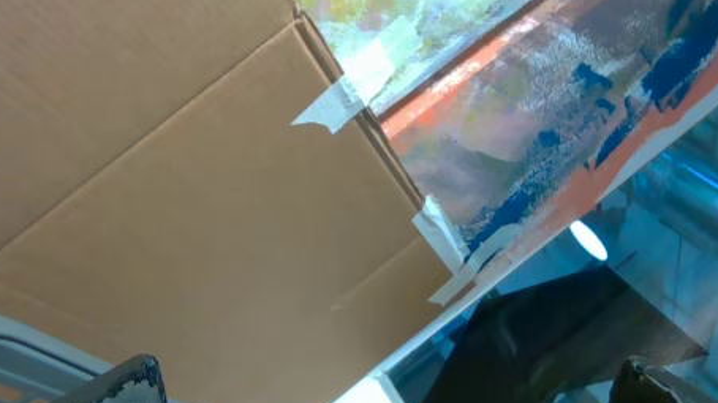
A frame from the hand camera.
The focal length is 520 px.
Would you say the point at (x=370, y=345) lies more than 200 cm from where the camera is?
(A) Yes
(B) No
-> B
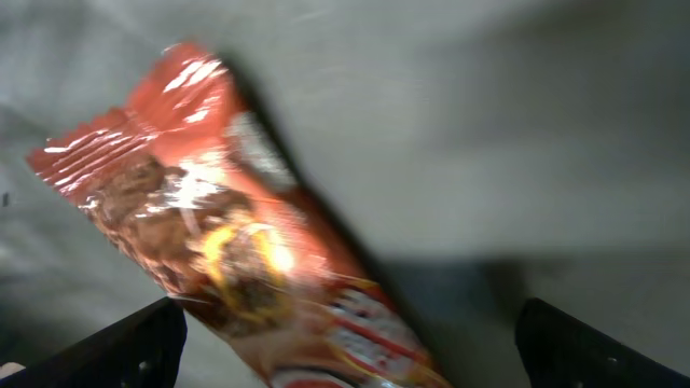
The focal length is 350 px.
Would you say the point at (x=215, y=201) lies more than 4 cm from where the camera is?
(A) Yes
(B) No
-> A
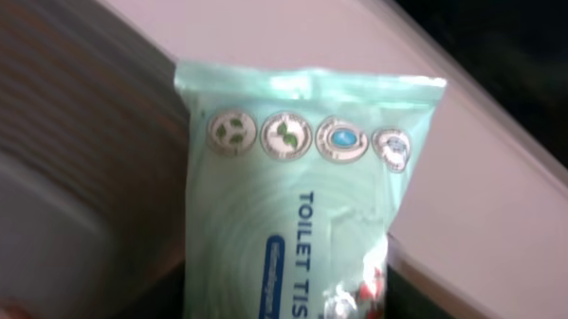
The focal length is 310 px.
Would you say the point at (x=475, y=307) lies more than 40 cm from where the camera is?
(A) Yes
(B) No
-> A
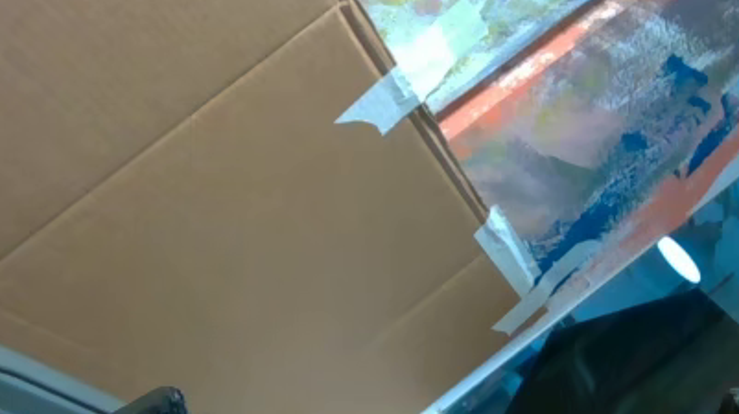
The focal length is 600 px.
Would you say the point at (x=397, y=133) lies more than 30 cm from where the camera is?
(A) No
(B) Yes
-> B
